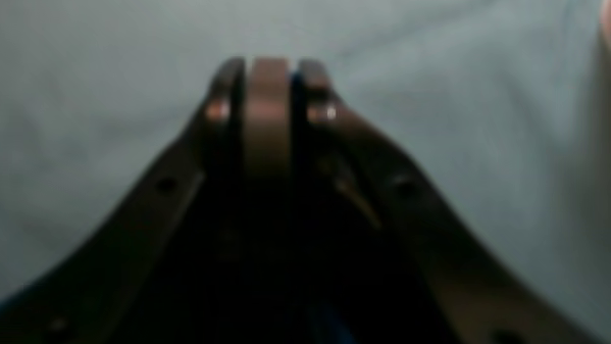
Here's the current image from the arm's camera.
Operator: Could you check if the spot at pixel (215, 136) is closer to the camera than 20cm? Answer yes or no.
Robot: Yes.
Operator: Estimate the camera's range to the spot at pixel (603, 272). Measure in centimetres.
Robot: I'd estimate 23.7cm.
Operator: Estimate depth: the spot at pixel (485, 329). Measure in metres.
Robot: The depth is 0.060m.
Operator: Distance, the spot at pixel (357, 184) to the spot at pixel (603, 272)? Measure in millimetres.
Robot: I get 192mm.
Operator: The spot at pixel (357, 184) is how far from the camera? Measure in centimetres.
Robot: It's about 8.7cm away.
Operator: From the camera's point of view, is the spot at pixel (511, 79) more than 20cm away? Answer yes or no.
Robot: Yes.
